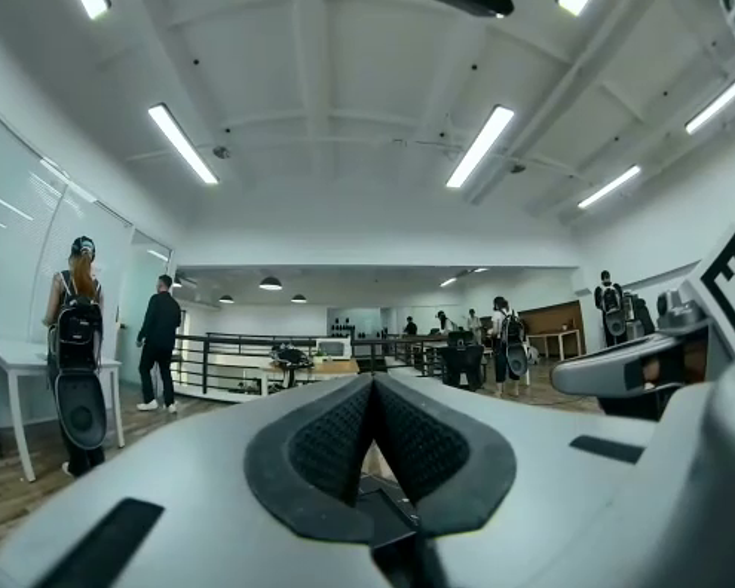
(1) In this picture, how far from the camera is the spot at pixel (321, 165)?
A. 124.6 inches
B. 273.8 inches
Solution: A. 124.6 inches
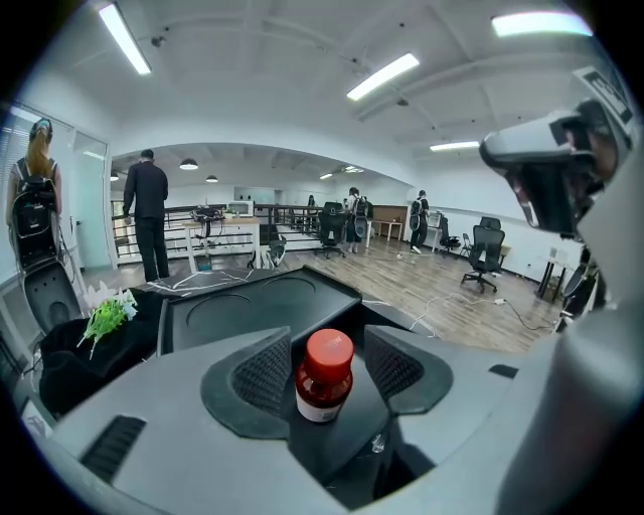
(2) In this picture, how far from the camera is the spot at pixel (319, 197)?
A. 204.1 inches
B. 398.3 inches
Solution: A. 204.1 inches
